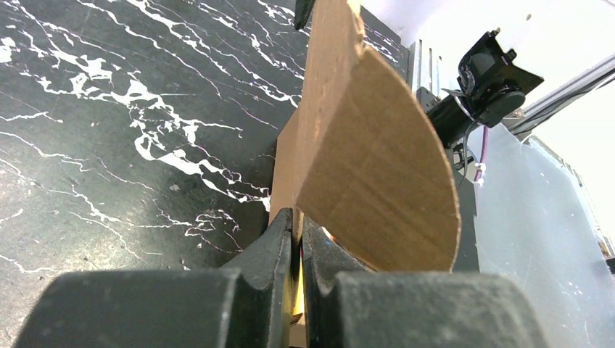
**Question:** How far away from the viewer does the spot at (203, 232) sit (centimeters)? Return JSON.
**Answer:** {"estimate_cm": 21.7}

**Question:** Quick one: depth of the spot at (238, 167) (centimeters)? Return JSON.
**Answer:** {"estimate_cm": 26.0}

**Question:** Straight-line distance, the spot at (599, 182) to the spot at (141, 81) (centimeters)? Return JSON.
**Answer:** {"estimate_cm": 111.4}

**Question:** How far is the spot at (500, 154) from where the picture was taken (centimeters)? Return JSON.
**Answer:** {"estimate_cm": 59.0}

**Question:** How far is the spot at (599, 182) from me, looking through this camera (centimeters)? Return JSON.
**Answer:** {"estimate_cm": 84.3}

